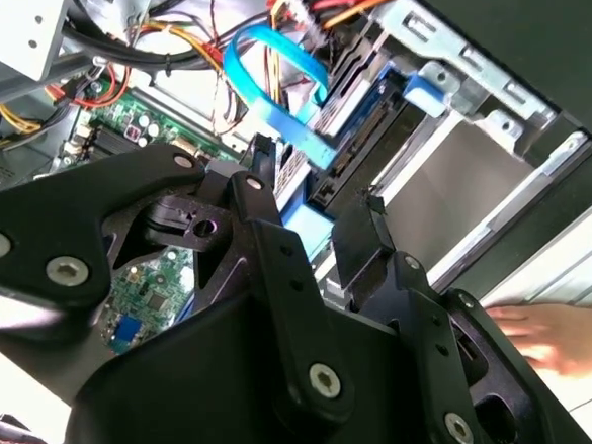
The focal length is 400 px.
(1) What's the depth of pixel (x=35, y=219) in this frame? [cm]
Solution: around 6.8 cm
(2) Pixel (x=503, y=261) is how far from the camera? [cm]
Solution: around 18.6 cm
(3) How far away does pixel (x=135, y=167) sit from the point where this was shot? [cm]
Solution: around 9.4 cm
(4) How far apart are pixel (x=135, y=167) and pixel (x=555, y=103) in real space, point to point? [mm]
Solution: around 150 mm
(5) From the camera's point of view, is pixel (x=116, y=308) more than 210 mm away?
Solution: yes
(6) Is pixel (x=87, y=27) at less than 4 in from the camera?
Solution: no
